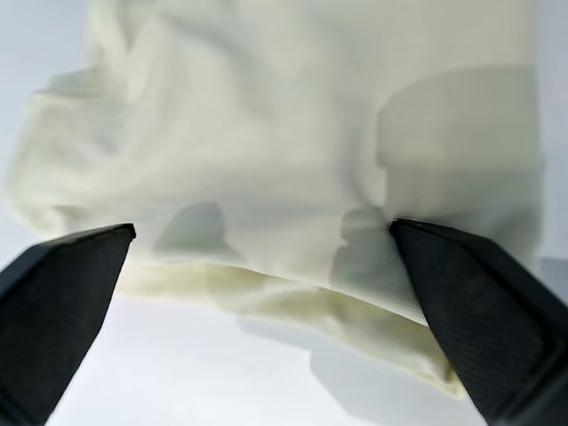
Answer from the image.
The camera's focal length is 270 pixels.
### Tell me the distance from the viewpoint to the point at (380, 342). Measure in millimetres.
86 millimetres from the camera.

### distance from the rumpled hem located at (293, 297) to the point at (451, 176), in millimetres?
It's about 68 millimetres.

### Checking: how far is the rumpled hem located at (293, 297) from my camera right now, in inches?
Somewhere near 3.9 inches.

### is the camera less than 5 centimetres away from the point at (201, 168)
No.

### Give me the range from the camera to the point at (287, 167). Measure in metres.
I'd say 0.103 metres.

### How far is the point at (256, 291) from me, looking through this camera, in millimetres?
Depth: 106 millimetres.

